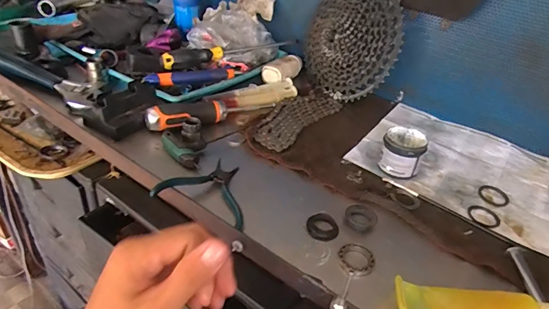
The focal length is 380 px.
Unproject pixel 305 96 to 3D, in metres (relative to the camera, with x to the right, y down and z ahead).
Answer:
(0.052, -0.098, 0.643)

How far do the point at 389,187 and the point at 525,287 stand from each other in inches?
6.67

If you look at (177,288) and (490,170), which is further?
(490,170)

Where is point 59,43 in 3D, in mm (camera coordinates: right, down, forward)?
(-400, -207, 706)

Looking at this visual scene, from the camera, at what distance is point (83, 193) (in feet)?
2.100

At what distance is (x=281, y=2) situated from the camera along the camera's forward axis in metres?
0.719

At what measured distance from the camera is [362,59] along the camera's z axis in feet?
1.967

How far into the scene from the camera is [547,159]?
56.0 cm

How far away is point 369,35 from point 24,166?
1.858 ft

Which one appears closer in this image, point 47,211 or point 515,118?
point 515,118

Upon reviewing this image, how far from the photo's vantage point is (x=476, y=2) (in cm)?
50.3

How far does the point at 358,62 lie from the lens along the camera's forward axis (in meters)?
0.603

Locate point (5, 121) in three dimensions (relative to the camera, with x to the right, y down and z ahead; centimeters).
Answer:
(-49.7, -6.1, 70.1)

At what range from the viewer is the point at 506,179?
1.708ft

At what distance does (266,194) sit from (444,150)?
0.282m

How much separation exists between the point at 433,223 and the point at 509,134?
26.4cm

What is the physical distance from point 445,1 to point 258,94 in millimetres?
306

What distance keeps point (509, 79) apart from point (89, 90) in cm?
63.1

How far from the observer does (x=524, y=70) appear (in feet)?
1.756

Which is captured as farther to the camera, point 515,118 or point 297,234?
point 515,118

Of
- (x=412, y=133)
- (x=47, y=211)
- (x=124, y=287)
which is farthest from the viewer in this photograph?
(x=47, y=211)

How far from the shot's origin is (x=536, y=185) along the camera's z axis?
0.513 meters

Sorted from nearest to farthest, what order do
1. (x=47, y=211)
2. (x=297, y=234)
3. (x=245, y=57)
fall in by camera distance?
(x=297, y=234)
(x=245, y=57)
(x=47, y=211)
